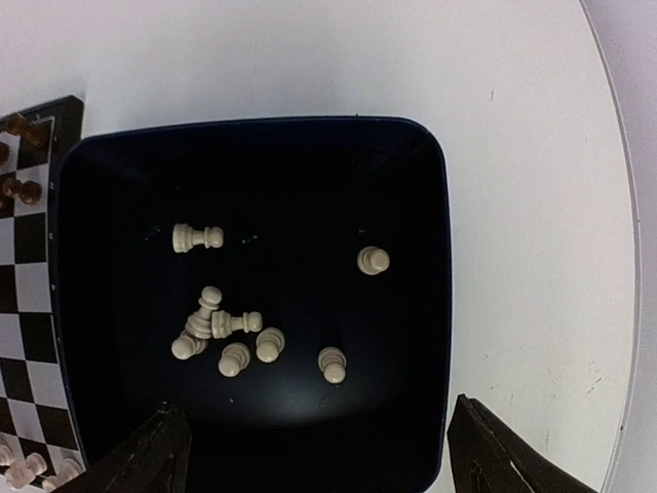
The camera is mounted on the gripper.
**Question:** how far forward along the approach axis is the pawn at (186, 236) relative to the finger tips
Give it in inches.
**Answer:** Roughly 4.1 in ahead of the tips.

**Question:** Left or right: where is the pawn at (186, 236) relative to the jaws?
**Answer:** Easy: left.

